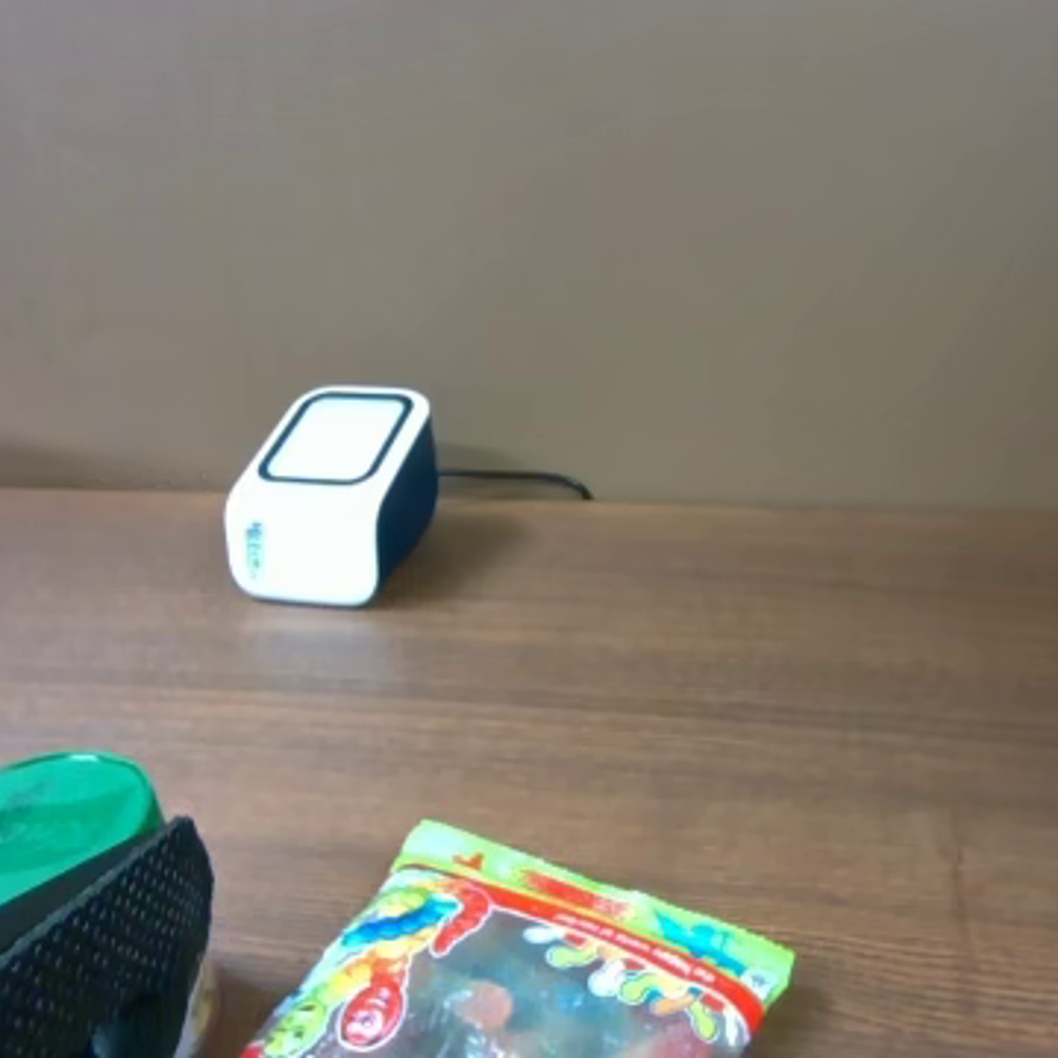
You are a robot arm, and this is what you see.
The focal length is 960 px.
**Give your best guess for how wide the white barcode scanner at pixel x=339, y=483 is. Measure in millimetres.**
110mm

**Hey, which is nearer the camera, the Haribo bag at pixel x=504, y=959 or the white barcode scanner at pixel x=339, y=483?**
the Haribo bag

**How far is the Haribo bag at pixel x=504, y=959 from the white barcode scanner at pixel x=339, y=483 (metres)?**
0.31m

